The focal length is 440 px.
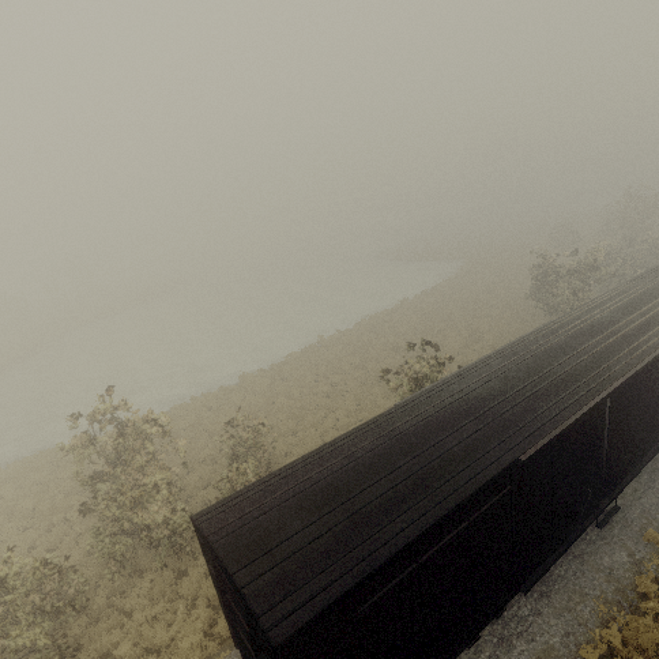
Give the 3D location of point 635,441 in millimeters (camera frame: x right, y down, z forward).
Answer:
(8670, 3199, 11981)

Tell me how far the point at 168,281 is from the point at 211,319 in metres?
30.9

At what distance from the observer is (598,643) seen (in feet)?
31.0

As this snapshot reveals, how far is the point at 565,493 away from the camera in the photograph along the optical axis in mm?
9946

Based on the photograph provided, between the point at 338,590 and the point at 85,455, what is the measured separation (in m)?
10.9

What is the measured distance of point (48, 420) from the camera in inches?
1131

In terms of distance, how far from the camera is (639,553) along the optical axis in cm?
1130

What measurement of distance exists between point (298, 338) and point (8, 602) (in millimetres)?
26938

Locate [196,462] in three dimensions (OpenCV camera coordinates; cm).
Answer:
(-595, 600, 1952)

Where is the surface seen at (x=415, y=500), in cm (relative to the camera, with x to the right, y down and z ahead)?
(154, 304, 756)

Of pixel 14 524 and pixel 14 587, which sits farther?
pixel 14 524

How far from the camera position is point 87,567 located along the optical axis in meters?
14.9

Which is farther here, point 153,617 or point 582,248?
point 582,248

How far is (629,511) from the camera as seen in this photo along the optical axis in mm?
12632

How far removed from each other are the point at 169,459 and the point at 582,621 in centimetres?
1714

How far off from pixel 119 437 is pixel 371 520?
9906 mm

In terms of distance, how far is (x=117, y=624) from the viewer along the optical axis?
1254 centimetres

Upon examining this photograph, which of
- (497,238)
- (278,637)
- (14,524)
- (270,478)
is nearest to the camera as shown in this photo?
(278,637)

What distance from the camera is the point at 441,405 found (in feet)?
34.0

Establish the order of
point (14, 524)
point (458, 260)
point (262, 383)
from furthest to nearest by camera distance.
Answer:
point (458, 260)
point (262, 383)
point (14, 524)

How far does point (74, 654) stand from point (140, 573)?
3.17 meters

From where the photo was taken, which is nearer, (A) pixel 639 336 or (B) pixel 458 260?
(A) pixel 639 336
